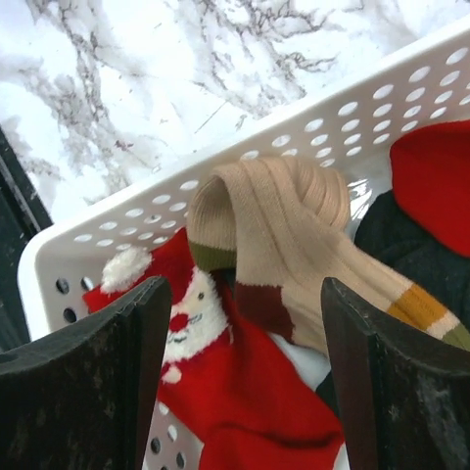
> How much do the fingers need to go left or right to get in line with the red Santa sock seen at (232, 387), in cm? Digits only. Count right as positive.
-0.8
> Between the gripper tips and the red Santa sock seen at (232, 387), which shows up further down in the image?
the red Santa sock seen at (232, 387)
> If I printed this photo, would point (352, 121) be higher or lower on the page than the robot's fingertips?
higher
